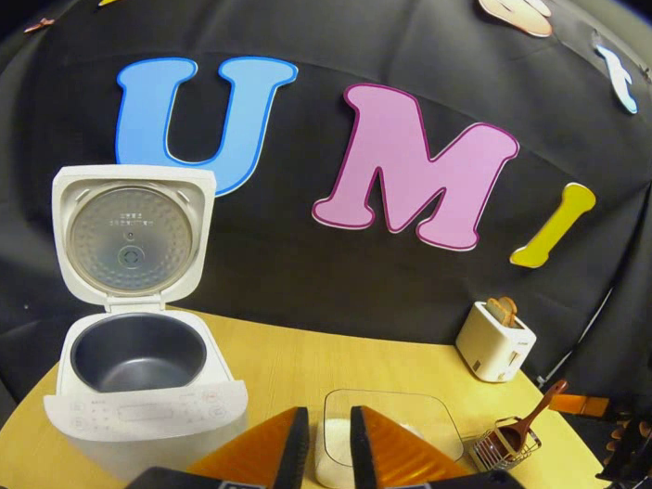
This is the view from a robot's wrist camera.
> Which would the camera see as farther away: the spot at pixel x=487, y=99 or the spot at pixel x=504, y=262?
a: the spot at pixel x=504, y=262
b: the spot at pixel x=487, y=99
a
> Which object lies further away from the lens, the spot at pixel x=322, y=337 or the cooker at x=140, y=381?
a: the cooker at x=140, y=381
b: the spot at pixel x=322, y=337
b
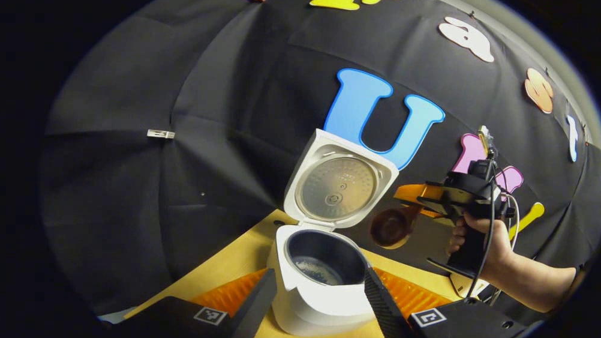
> Which would the camera see as farther away: the white rice cooker at x=322, y=307 or the spot at pixel x=409, y=158?
a: the white rice cooker at x=322, y=307
b: the spot at pixel x=409, y=158
b
> Which object lies further away from the lens, the spot at pixel x=439, y=303 or the spot at pixel x=248, y=92?
a: the spot at pixel x=439, y=303
b: the spot at pixel x=248, y=92
b
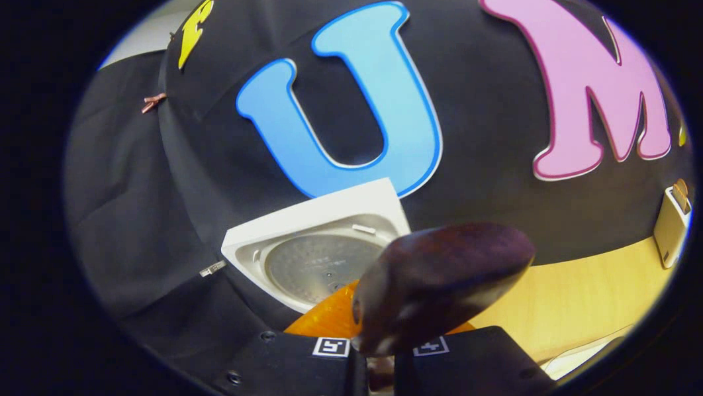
> Which would the camera see as farther away: the spot at pixel x=483, y=48 or the cooker lid at x=317, y=256?
a: the spot at pixel x=483, y=48
b: the cooker lid at x=317, y=256
b
> Which object lies further away from the lens, the spot at pixel x=521, y=79 or the spot at pixel x=475, y=141?
a: the spot at pixel x=475, y=141
b: the spot at pixel x=521, y=79
a
